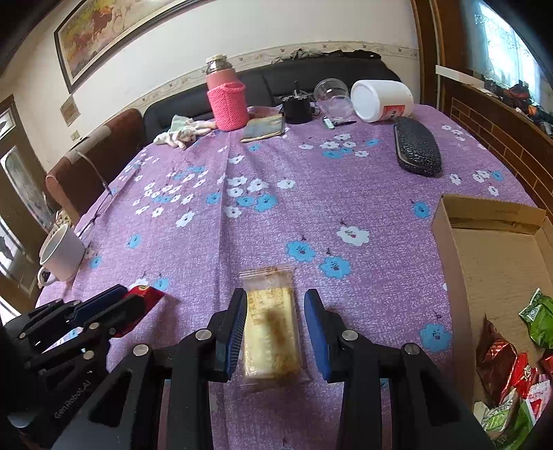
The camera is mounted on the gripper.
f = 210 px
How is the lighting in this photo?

Bright indoor light

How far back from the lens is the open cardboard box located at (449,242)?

120 mm

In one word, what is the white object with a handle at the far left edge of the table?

Mug

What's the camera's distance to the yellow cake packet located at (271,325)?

135 mm

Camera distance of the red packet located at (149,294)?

144 mm

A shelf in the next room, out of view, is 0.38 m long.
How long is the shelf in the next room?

The shelf is 0.38 m long.

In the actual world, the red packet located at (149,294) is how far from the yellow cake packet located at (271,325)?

99 mm

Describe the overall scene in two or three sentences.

A table covered with a purple floral cloth holds a clear-wrapped yellow snack in front of a black gripper, with an open box of packets on the right. Various household items, including a pink bottle and a glass container, sit toward the back. A dark sofa and a framed picture on the wall are visible behind the table.

